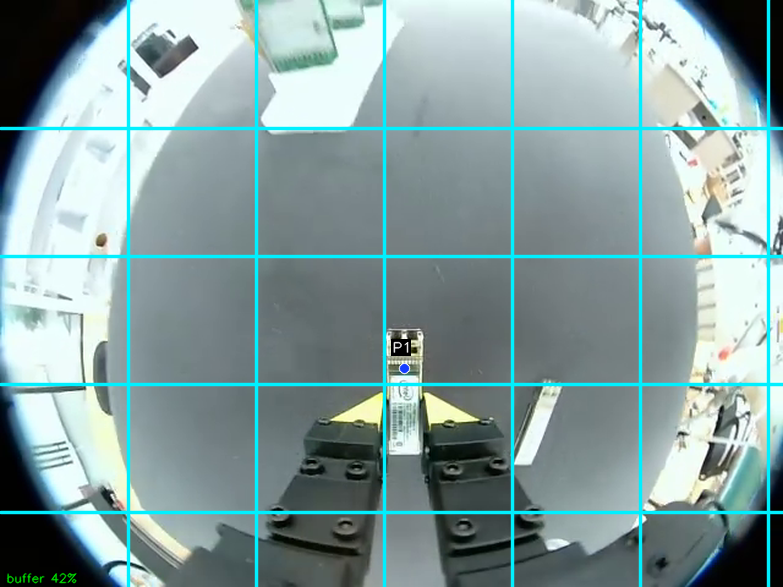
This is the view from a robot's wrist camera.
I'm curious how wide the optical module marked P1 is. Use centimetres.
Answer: 1.6cm
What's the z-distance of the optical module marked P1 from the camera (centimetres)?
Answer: 10.3cm
